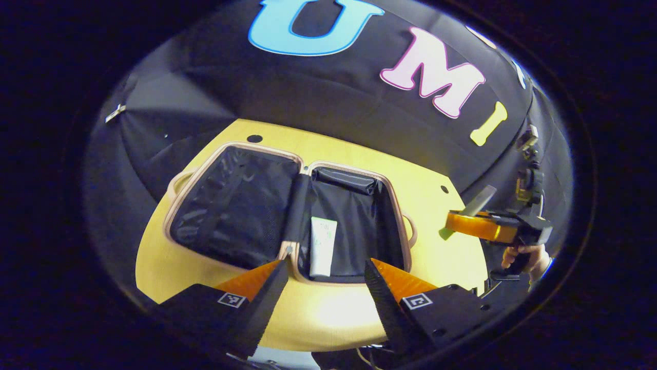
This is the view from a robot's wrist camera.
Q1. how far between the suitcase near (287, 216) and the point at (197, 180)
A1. The real-world distance between the suitcase near (287, 216) and the point at (197, 180) is approximately 21.0 centimeters.

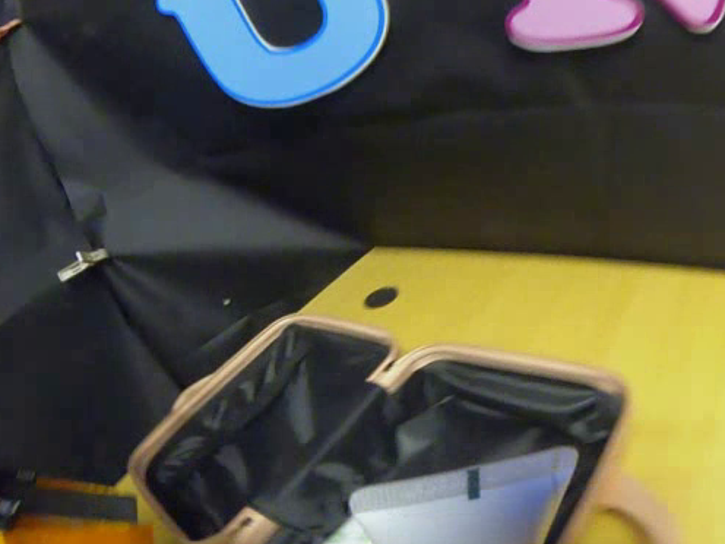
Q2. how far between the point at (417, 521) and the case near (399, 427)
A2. The real-world distance between the point at (417, 521) and the case near (399, 427) is approximately 40.4 centimeters.

